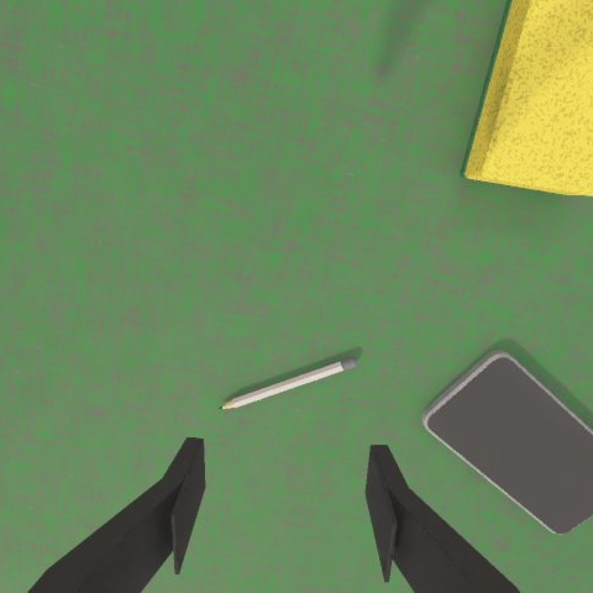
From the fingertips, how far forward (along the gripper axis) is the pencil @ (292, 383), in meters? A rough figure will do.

Approx. 0.12 meters.

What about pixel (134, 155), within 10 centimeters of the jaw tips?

No.

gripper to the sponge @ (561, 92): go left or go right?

Right.

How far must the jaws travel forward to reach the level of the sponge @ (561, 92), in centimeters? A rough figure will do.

Approx. 9 centimeters.

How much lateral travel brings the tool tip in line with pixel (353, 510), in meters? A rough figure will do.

Right 0.05 meters.

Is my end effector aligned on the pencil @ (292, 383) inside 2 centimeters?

No.

